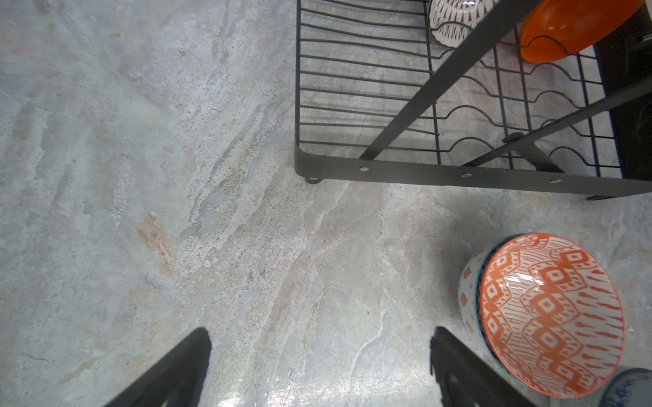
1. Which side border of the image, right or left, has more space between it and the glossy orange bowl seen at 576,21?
left
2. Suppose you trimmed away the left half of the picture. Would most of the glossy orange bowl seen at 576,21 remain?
yes
